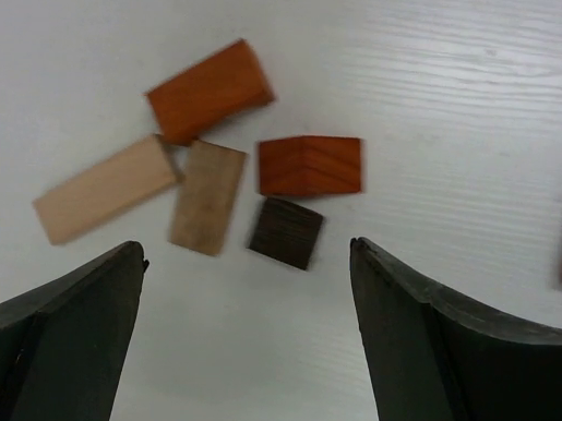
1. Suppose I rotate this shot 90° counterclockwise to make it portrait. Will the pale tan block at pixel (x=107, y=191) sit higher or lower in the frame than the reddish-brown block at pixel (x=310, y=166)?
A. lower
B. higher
A
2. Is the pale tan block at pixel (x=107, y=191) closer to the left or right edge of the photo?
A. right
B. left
B
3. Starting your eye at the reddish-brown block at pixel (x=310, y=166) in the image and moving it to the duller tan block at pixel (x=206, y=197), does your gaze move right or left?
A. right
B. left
B
